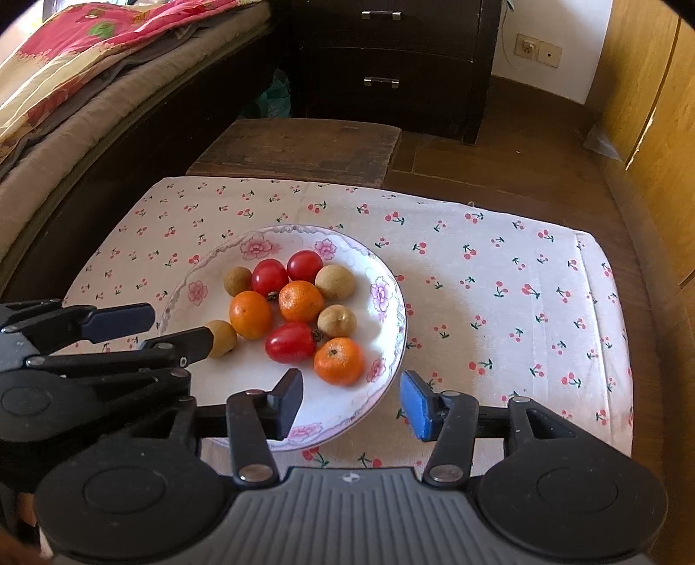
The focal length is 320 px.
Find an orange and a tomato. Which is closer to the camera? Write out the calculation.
Orange: at (339, 361), depth ~ 20.9 cm
Tomato: at (305, 264), depth ~ 25.4 cm
Compare the depths: 20.9 < 25.4
Closer to the camera: orange
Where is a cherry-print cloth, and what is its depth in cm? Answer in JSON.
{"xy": [512, 304], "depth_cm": 25.6}
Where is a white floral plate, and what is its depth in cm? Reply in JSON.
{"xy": [329, 410], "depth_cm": 20.6}
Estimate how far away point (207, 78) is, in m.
0.475
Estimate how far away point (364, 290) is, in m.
0.255
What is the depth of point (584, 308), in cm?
24.5
